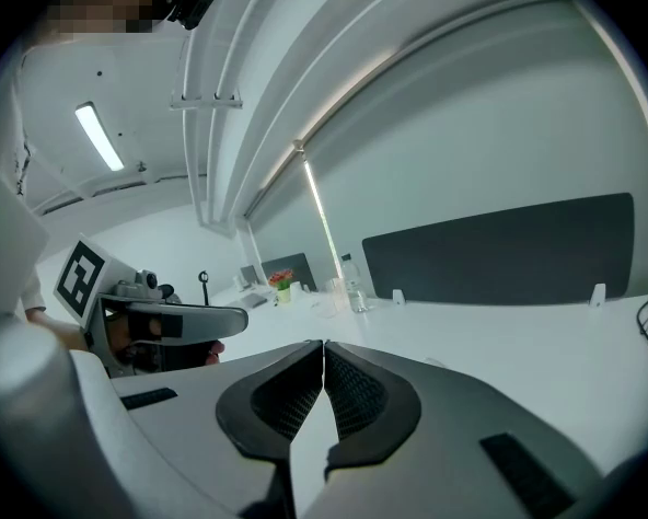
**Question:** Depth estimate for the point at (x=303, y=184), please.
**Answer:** 119.6 centimeters.

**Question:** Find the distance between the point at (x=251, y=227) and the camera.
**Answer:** 242.5 centimeters.

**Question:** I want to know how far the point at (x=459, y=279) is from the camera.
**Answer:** 37.6 centimeters.

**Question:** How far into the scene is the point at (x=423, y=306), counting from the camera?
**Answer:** 47.8 centimeters.

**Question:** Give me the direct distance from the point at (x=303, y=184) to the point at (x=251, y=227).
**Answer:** 156.8 centimeters.

